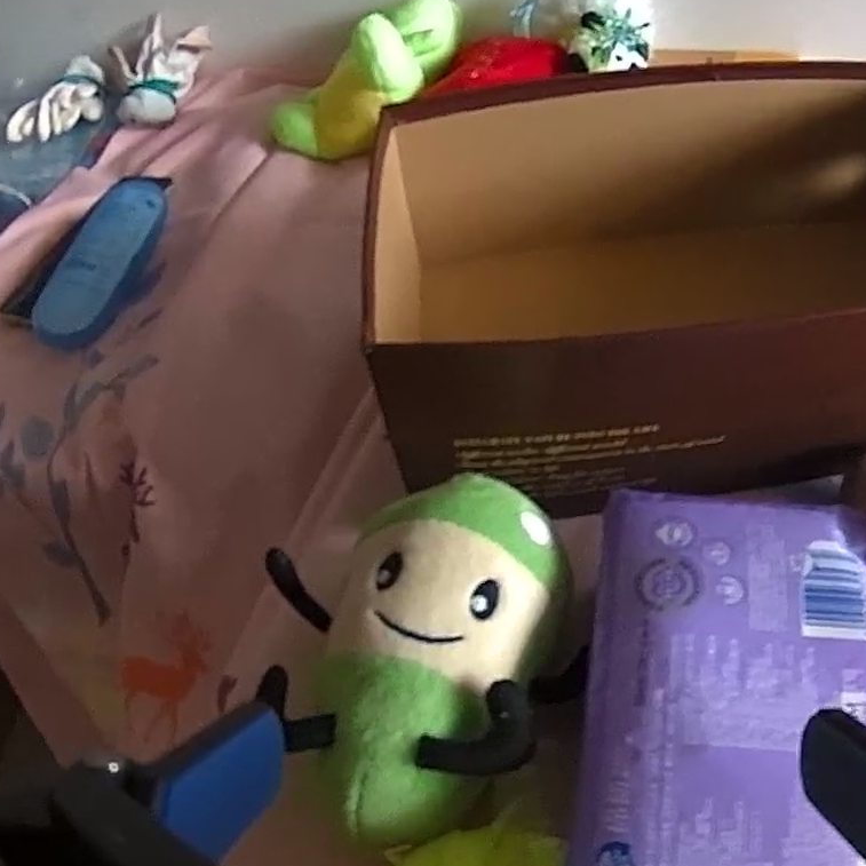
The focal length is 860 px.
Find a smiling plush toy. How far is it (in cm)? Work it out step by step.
Pixel: (442, 628)
Edge pixels: (319, 707), (563, 610)
Size in pixels = sqrt((563 - 319)^2 + (707 - 610)^2) = 263 px
Real size: about 8.5 cm
Distance from the camera = focal length * real size / size in pixels = 860 * 8.5 / 263 = 27.8 cm
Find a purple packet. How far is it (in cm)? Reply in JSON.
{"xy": [740, 618], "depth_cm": 25.8}
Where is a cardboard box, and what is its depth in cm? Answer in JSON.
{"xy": [728, 277], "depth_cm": 45.7}
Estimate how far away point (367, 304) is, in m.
0.300
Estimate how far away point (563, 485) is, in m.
0.340
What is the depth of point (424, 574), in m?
0.265
